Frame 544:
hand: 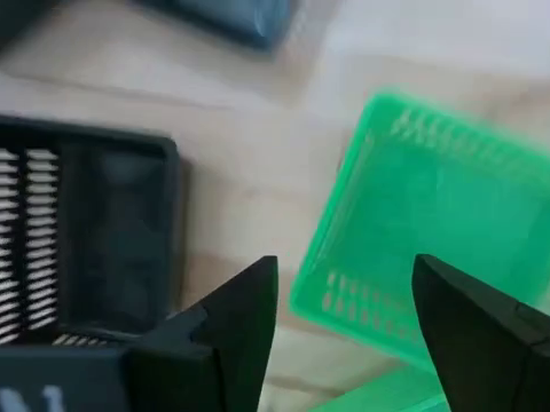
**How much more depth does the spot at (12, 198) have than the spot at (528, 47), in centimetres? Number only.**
3.7

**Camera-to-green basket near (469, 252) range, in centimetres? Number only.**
22.3

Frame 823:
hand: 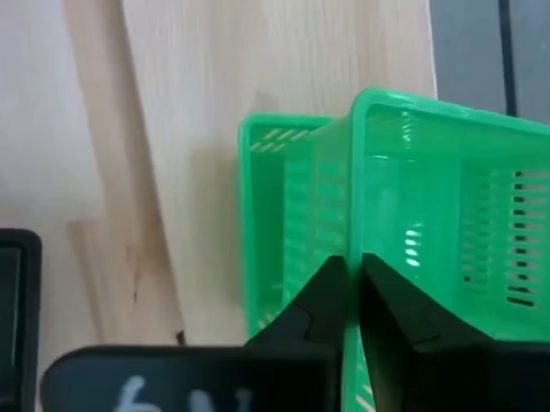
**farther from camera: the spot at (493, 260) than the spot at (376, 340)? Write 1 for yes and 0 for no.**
1

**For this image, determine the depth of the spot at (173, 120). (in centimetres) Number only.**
19.7

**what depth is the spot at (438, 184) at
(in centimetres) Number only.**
19.7

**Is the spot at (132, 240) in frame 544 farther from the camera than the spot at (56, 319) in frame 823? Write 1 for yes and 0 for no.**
1

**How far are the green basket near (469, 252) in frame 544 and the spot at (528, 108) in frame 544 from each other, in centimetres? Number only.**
9.1

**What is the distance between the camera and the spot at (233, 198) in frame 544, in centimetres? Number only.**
24.5

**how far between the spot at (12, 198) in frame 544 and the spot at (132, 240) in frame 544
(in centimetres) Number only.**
7.1

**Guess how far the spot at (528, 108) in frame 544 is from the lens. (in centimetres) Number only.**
19.9

